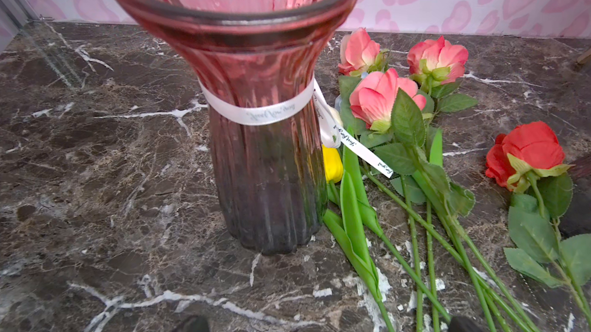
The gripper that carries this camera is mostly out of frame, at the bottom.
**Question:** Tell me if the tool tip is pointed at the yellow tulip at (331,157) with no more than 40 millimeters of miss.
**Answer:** Yes.

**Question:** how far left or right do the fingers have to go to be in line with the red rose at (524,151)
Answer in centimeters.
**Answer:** Looks like 23.5 centimeters right.

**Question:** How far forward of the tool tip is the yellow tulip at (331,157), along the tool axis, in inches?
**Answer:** Estimated 8.1 inches.

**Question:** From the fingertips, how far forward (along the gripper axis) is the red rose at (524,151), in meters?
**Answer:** Around 0.223 meters to go.

